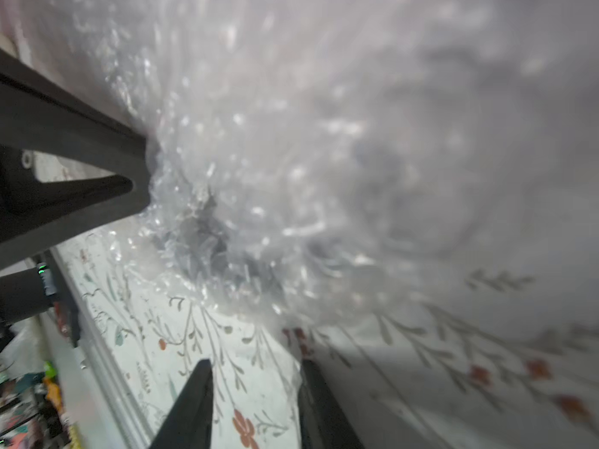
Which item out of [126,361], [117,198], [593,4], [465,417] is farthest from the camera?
[126,361]

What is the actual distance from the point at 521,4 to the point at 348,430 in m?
0.084

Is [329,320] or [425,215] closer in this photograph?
[425,215]

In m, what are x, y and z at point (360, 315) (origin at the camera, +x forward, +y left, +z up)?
(0.083, -0.016, -0.023)

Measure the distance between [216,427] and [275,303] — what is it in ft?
0.325

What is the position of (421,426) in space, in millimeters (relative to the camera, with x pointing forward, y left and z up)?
(80, -30, -48)

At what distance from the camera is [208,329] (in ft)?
0.448

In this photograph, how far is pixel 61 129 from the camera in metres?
0.074

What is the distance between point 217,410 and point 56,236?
113mm

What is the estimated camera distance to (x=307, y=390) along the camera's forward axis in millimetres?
82

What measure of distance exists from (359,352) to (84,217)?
0.098 m

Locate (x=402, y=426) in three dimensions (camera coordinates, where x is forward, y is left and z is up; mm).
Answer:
(83, -26, -50)

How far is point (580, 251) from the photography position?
0.183 feet

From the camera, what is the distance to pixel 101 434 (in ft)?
1.218

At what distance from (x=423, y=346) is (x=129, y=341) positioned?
0.232 m

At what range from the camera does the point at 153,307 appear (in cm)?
17.5

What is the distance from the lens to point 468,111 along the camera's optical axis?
0.059 m

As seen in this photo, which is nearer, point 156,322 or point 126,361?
point 156,322

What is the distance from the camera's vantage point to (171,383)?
180 millimetres

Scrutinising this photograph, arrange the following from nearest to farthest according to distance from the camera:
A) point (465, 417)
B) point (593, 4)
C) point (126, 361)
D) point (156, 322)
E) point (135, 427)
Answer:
point (593, 4)
point (465, 417)
point (156, 322)
point (126, 361)
point (135, 427)

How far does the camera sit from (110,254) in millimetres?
211

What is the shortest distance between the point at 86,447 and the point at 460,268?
2.436 feet

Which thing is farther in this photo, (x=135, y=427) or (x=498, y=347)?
(x=135, y=427)
